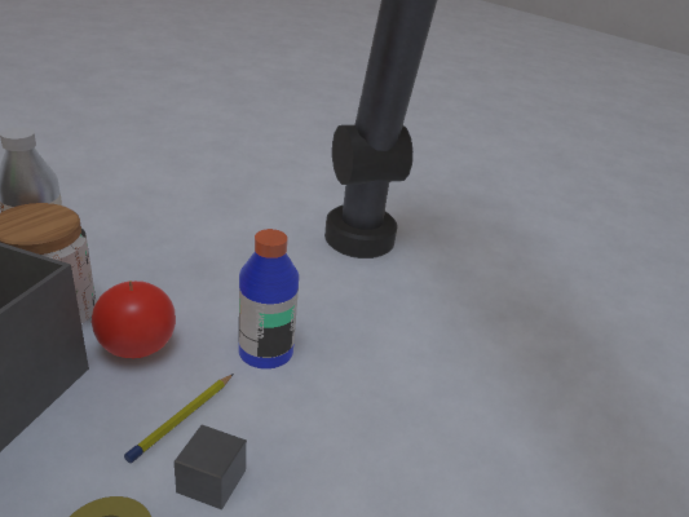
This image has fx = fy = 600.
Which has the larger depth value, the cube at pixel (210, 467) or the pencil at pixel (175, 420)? the pencil
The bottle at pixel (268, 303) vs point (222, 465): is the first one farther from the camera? yes
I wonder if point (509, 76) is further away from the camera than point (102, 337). yes
